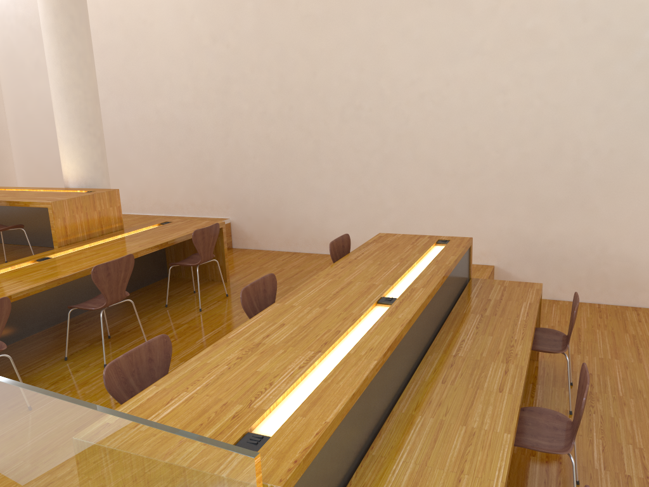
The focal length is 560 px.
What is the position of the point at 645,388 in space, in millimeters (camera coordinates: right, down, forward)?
(2176, 982, 3810)

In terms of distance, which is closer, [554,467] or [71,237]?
[554,467]

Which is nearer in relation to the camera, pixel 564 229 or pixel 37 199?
pixel 37 199

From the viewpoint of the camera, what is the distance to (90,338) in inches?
168

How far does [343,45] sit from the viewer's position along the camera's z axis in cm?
587

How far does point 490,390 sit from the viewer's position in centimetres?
265

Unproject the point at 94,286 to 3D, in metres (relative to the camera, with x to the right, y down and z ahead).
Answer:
(-2.02, 0.38, 4.94)

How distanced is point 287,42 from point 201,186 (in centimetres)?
205

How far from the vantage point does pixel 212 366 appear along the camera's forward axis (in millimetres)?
2299

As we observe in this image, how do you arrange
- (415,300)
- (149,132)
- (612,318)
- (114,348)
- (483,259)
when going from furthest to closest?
(149,132)
(483,259)
(612,318)
(114,348)
(415,300)

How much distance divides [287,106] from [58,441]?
5.01 metres

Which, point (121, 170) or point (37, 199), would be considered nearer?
point (37, 199)

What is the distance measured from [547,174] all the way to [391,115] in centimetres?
166

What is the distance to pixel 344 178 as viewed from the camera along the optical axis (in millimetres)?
6205

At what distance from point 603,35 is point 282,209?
366 cm

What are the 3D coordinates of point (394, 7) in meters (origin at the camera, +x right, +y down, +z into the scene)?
(0.70, -2.34, 5.58)

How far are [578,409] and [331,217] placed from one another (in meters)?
4.07

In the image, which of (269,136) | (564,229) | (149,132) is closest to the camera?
(564,229)

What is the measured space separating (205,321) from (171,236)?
862 millimetres

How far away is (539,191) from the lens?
5.43m

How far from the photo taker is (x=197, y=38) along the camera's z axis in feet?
21.5

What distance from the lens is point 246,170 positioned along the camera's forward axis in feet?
21.9

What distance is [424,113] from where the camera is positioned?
5.70 meters
